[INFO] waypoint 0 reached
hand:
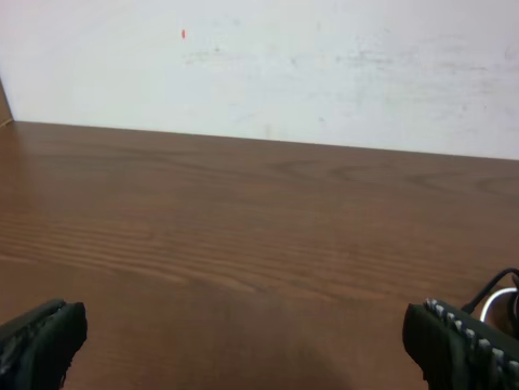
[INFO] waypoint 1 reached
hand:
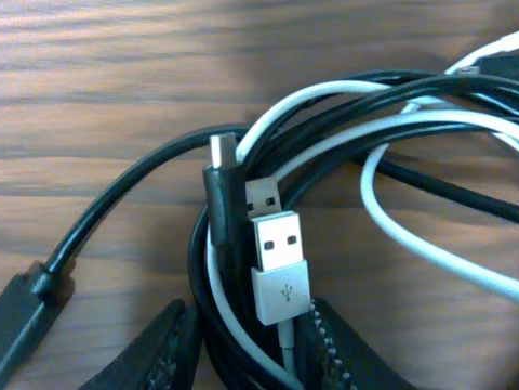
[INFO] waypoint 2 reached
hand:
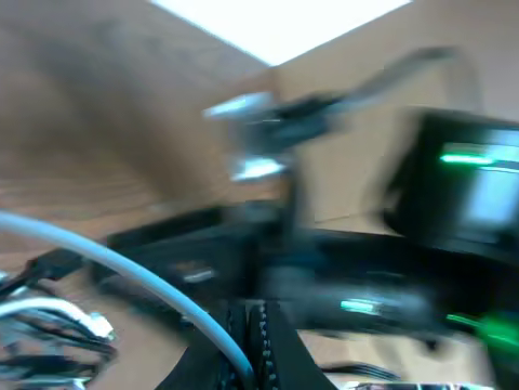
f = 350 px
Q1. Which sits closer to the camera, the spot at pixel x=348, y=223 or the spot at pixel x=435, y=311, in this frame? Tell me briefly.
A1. The spot at pixel x=435, y=311 is the nearer one.

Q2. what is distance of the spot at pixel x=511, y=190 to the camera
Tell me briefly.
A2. The depth is 0.153 meters.

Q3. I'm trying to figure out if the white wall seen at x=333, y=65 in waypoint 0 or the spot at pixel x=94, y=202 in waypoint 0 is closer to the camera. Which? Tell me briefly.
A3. That's the spot at pixel x=94, y=202 in waypoint 0.

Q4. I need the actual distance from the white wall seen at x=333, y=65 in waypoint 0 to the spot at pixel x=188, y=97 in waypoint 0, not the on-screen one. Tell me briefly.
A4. Approximately 0.243 meters.

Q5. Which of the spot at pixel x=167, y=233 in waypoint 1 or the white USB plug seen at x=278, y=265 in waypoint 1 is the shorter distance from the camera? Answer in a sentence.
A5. The white USB plug seen at x=278, y=265 in waypoint 1 is closer to the camera.

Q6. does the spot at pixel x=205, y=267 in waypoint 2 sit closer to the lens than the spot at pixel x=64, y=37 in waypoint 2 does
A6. yes

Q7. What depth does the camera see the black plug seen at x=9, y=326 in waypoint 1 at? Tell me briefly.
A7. I'd say 0.090 meters.

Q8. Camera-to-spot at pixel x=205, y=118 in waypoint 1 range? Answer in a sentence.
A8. The camera is 0.107 meters from the spot at pixel x=205, y=118 in waypoint 1.

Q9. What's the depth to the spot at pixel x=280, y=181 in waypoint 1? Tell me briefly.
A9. 0.101 meters from the camera.

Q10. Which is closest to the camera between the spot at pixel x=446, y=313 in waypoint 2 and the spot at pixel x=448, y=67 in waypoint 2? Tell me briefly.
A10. The spot at pixel x=446, y=313 in waypoint 2, it seems.

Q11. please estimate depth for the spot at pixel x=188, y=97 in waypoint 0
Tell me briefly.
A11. Roughly 0.597 meters.

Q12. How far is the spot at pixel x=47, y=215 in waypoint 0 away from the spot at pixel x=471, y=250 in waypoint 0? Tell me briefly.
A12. They're about 0.480 meters apart.

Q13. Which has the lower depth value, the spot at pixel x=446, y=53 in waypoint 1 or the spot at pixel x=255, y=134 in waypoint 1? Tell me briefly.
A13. The spot at pixel x=255, y=134 in waypoint 1, I think.

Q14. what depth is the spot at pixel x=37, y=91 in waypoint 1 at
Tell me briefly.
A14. 0.108 meters.

